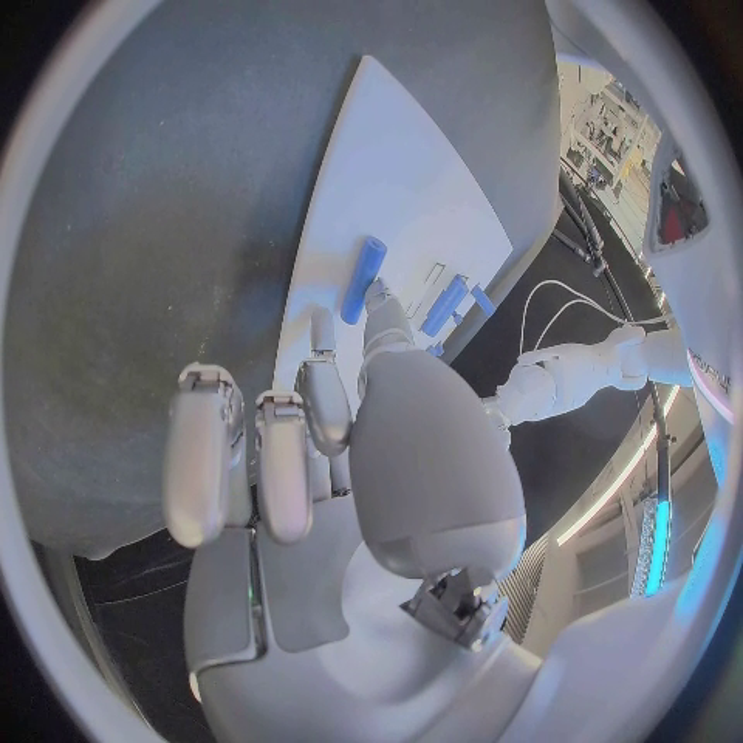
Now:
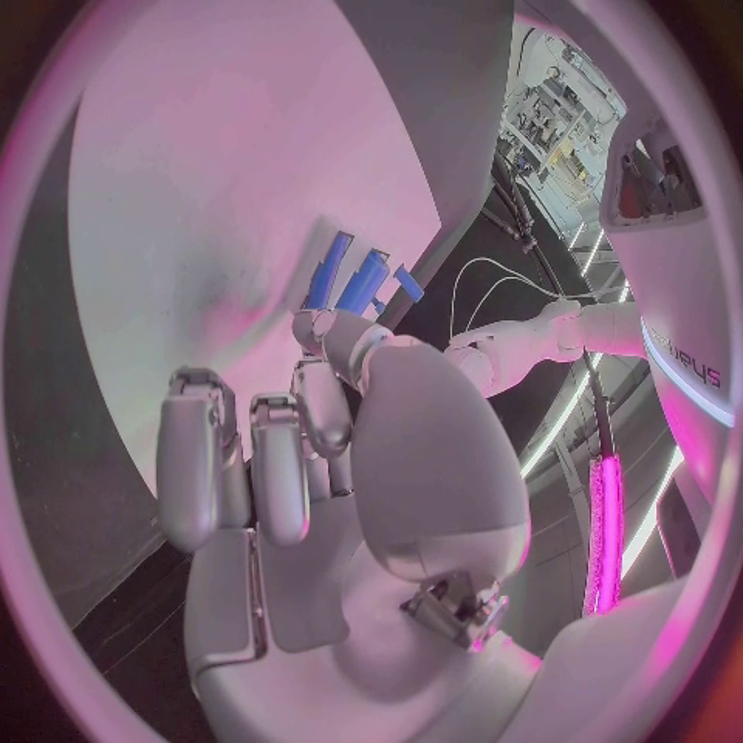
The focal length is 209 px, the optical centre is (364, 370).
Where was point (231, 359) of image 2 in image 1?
[353, 339]
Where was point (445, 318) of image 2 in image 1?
[515, 335]
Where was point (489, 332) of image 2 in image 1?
[556, 352]
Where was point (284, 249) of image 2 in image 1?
[400, 270]
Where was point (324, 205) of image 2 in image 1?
[427, 242]
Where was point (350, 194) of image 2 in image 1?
[443, 234]
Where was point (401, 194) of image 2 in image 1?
[478, 230]
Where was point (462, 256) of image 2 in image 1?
[534, 277]
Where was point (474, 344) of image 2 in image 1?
[541, 363]
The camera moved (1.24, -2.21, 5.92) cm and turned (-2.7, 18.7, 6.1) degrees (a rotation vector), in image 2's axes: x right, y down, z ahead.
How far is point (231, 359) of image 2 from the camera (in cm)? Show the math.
Match in image 1: (353, 339)
Lens distortion: too large to triangulate
Depth ≈ 12.2 cm
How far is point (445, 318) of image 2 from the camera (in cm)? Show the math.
Match in image 1: (515, 335)
Lens distortion: too large to triangulate
Depth ≈ 72.1 cm
